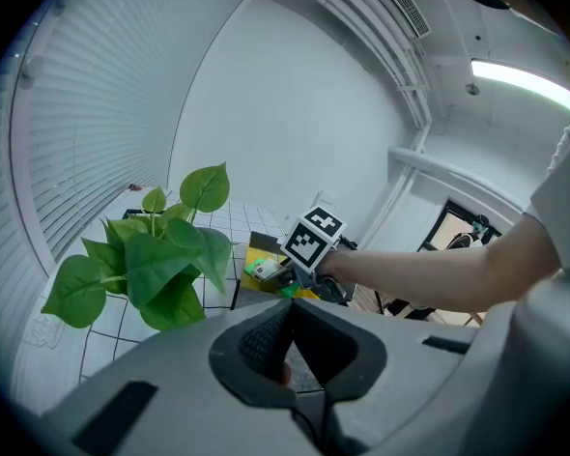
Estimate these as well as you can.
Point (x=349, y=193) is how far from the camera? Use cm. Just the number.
214.1
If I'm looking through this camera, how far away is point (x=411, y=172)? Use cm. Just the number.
197.1
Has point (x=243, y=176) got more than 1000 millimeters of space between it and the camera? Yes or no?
yes
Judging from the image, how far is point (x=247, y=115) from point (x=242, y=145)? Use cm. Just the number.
27.9
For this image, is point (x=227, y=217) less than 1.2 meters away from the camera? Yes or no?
yes
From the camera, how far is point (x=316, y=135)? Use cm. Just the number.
148.0
